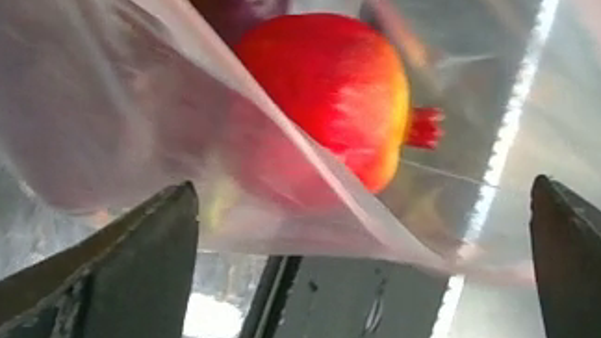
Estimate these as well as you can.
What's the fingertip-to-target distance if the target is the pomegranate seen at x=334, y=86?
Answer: roughly 10.2 cm
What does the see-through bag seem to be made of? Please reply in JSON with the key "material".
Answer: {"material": "thin translucent plastic"}
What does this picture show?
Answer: It shows a pomegranate in a translucent plastic bag, seen between two dark gripper fingers.
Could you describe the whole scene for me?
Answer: A red and yellow pomegranate sits in a thin, translucent plastic bag, with its crown pointing to the right. Dark gripper fingers reach in from the left and right edges. Behind the bag are grey surfaces and a bright, slanting white strip.
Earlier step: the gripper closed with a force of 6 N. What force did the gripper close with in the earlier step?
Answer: 6 N
